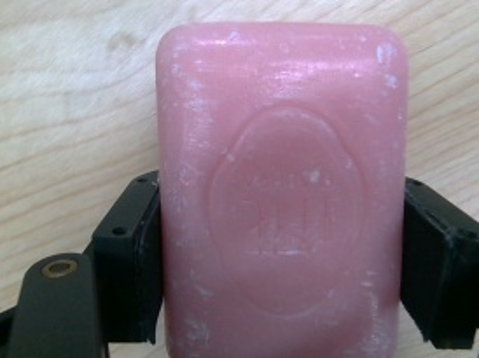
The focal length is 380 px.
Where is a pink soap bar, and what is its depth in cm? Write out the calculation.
Position in the image: (284, 95)
Edges: (161, 199), (402, 199)
Size in pixels = 402 − 161 = 241 px
Physical size ≈ 4.5 cm
Distance = focal length × physical size / size in pixels = 380 × 4.5 / 241 = 7.1 cm
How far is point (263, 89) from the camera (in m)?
0.065
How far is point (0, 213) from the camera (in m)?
0.115
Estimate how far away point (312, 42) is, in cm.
6.5
